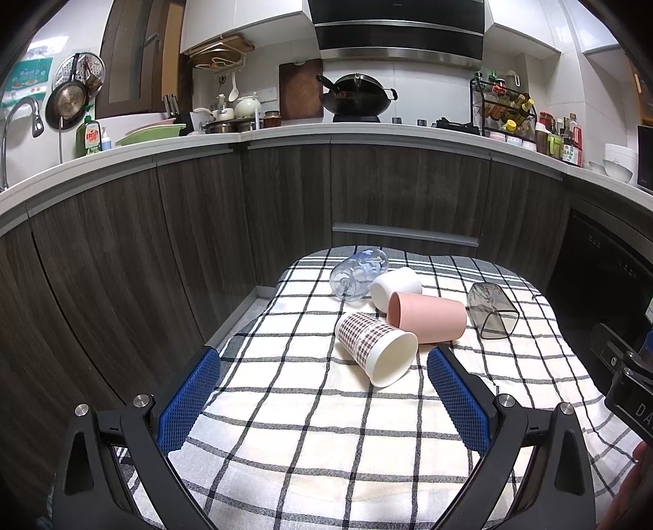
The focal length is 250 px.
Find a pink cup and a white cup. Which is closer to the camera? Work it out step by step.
Pink cup: pixel (436, 319), depth ≈ 29.4 cm
White cup: pixel (402, 280), depth ≈ 37.4 cm
Comparison: 29.4 < 37.4
Closer to the camera: pink cup
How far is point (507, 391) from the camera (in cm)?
23.6
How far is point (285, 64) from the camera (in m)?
1.079
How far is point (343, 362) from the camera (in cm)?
30.8
